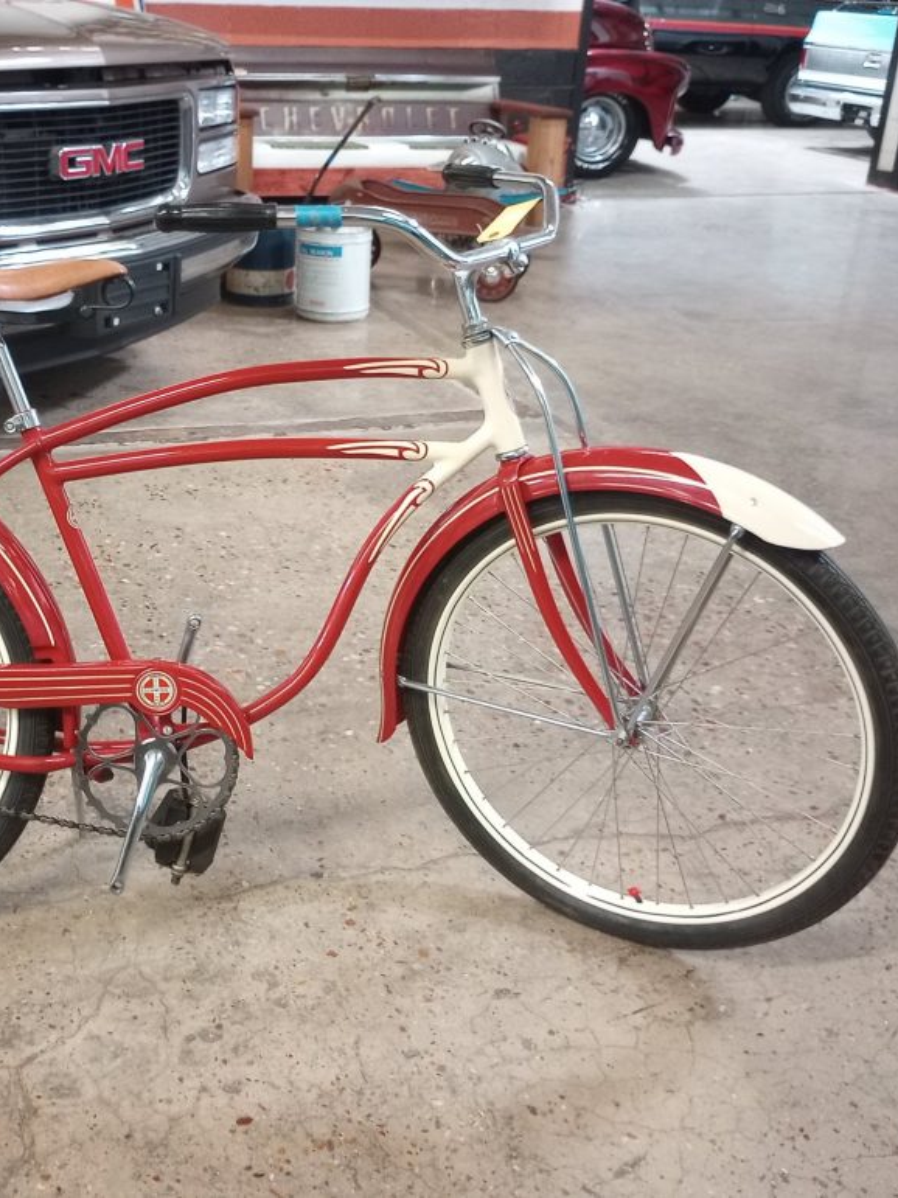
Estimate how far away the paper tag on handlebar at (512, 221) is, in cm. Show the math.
Endpoints: (476, 242), (541, 198)
Physical size ≈ 12.0 cm
Apparent size = √((541 − 476)² + (242 − 198)²) = 78 px
Focal length ≈ 1370 px
Depth = focal length × physical size ÷ apparent size = 1370 × 12.0 ÷ 78 = 210.8 cm
